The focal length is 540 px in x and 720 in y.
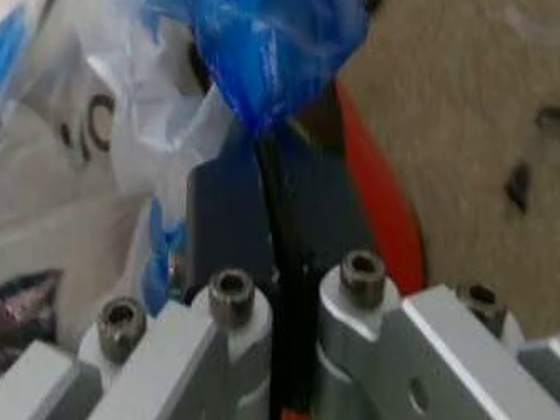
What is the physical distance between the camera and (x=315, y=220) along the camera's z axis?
0.11 meters

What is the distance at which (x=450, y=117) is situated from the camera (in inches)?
18.37

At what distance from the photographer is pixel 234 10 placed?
4.36 inches

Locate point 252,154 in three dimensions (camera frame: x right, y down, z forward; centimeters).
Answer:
(-0.7, -1.0, 12.3)

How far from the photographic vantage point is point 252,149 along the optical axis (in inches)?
4.89

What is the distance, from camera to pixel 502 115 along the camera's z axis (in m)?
0.44

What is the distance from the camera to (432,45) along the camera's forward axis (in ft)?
1.62

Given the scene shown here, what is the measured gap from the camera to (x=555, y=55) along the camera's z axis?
0.43 meters

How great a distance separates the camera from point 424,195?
0.46 metres

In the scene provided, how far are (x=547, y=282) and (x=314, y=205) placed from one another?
0.34m

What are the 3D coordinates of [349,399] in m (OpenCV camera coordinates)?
(0.011, 0.023, 0.095)

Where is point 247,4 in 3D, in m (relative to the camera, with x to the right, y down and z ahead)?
(-0.007, -0.032, 0.111)

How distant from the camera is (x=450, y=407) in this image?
0.249 feet

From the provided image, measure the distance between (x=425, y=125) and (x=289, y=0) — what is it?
1.248 ft

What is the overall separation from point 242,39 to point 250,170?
2.1 centimetres
